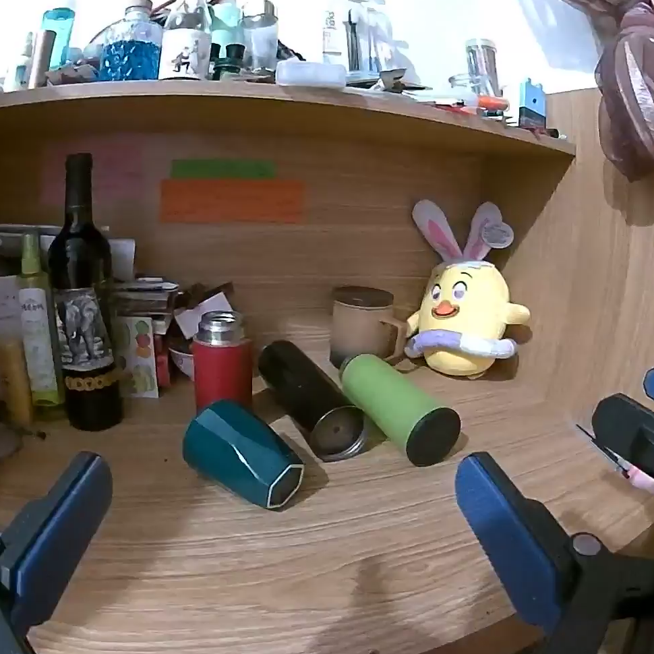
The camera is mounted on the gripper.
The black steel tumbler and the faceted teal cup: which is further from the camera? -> the black steel tumbler
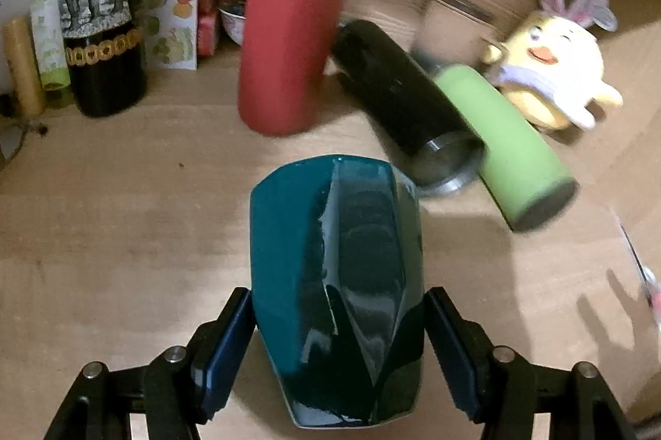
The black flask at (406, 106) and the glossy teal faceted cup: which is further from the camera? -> the black flask
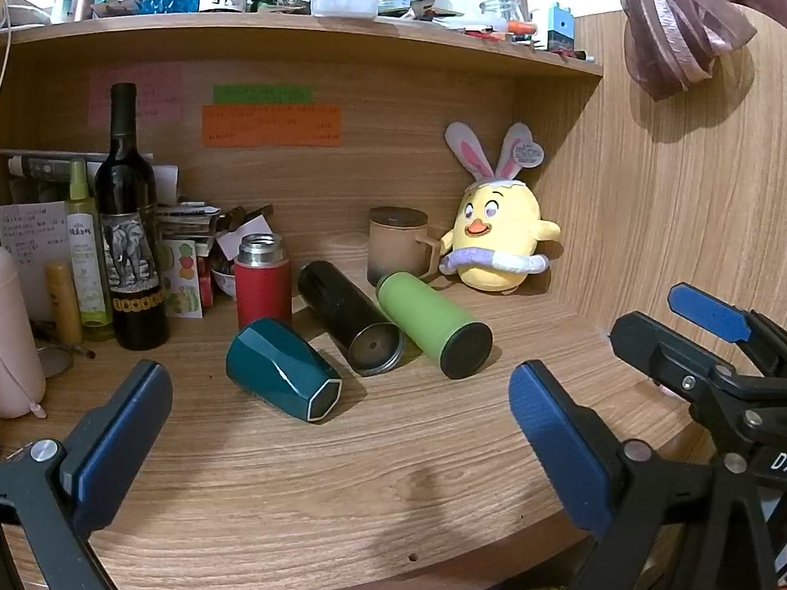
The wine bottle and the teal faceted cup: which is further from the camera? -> the wine bottle
